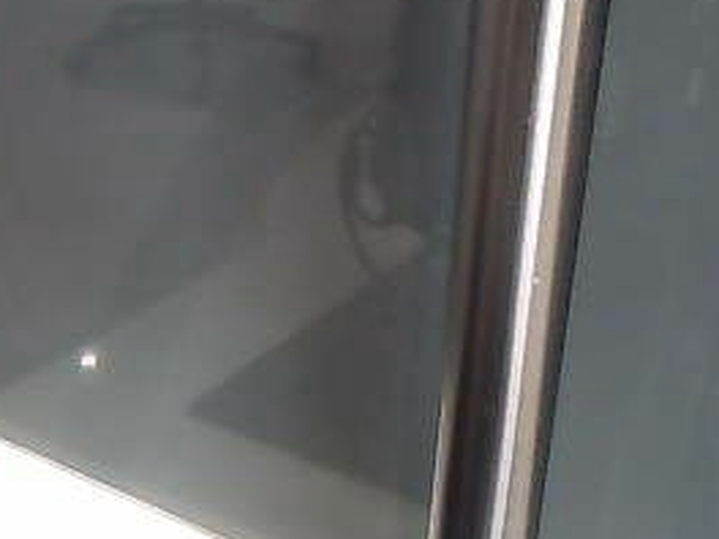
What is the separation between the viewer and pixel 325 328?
368mm

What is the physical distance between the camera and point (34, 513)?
1.484 feet

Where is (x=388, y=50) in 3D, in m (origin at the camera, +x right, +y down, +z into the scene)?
(0.008, -0.056, 0.323)

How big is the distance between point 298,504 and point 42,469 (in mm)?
114

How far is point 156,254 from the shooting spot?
39.3 centimetres

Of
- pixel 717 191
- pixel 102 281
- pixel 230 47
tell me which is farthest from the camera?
pixel 102 281

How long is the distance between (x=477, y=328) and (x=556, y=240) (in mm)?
22

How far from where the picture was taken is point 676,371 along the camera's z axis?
316mm

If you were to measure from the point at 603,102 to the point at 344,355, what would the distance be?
0.115 meters

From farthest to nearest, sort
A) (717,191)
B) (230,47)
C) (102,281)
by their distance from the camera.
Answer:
(102,281)
(230,47)
(717,191)

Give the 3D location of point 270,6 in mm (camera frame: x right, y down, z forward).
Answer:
(-23, -70, 337)

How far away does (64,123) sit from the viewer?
0.393 metres

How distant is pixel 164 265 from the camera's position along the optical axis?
0.393 metres

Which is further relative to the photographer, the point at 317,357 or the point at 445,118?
the point at 317,357

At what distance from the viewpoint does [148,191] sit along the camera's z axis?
1.263 ft

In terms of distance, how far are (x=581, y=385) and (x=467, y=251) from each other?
0.401 feet

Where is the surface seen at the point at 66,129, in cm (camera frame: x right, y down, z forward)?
(-9.0, -4.3, 39.3)

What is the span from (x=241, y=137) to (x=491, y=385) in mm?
154

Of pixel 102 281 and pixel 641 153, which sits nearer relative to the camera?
pixel 641 153

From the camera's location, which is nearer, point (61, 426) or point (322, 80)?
point (322, 80)

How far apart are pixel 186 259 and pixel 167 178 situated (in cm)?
2.6

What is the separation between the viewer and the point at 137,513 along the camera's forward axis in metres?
0.442

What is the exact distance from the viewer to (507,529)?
0.801 feet
